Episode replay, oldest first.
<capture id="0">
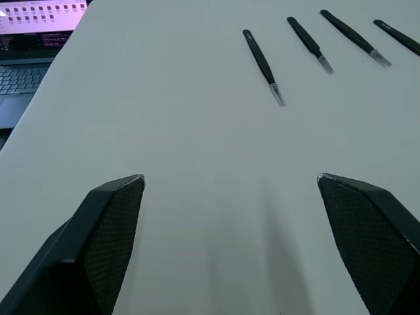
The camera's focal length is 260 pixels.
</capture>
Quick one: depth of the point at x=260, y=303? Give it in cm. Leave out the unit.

12.0

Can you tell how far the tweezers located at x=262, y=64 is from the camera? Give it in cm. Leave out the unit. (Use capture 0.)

23.6

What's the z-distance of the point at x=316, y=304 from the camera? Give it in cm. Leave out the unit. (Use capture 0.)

11.7

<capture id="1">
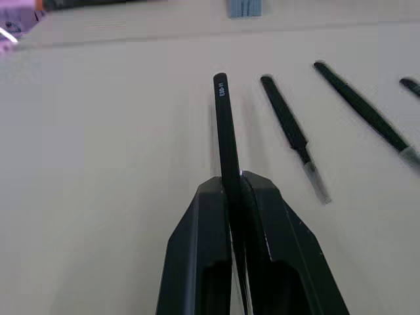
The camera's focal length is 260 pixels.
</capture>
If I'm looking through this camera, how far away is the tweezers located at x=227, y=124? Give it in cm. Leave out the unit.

11.6

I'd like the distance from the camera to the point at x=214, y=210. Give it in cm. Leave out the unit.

6.9

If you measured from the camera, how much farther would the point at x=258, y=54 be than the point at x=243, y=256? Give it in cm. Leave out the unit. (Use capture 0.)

11.2

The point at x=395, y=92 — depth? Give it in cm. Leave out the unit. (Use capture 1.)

17.4

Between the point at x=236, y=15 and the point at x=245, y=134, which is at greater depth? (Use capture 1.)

point at x=236, y=15

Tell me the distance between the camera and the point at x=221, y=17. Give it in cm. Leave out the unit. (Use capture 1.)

30.1

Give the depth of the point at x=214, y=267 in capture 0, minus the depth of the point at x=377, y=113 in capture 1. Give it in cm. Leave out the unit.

-2.6

